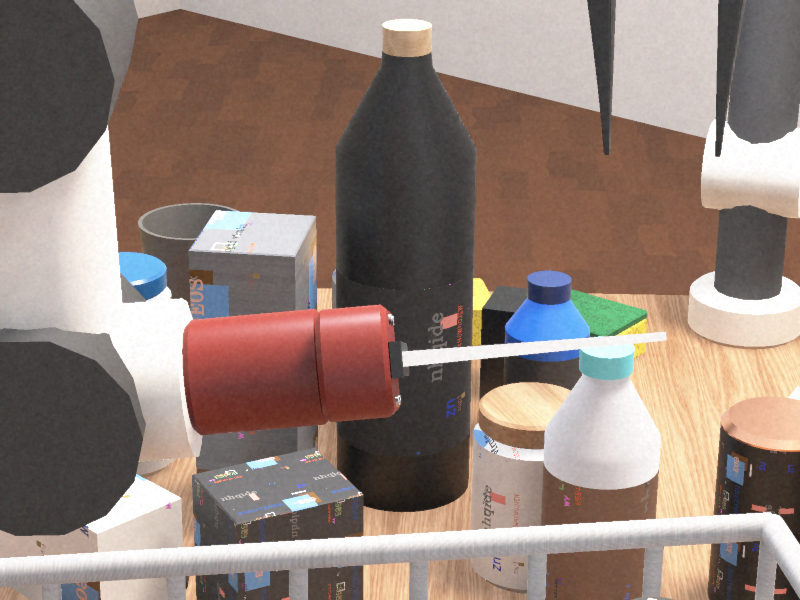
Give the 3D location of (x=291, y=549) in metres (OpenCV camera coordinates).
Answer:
(-0.044, 0.101, 0.787)

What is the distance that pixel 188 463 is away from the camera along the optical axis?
4.330 ft

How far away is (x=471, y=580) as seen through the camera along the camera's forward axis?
117.9 cm

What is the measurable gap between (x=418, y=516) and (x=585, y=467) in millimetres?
216

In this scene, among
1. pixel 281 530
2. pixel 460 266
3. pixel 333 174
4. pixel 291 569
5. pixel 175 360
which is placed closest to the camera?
pixel 291 569

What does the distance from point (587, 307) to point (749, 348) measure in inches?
5.20

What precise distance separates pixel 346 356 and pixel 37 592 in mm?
356

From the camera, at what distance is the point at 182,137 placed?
420.9cm

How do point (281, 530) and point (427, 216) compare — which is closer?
point (281, 530)

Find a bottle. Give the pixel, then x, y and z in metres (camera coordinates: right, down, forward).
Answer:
(409, 271), at (0.006, -0.018, 1.195)

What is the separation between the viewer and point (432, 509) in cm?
126.2

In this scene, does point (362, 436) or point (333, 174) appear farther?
point (333, 174)

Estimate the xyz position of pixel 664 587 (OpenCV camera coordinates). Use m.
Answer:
(0.160, 0.174, 1.173)

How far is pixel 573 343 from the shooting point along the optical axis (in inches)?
35.54

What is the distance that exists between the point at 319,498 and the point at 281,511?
25mm

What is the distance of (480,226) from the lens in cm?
370.3

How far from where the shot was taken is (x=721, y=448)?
1.11 metres

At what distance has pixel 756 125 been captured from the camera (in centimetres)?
146.2
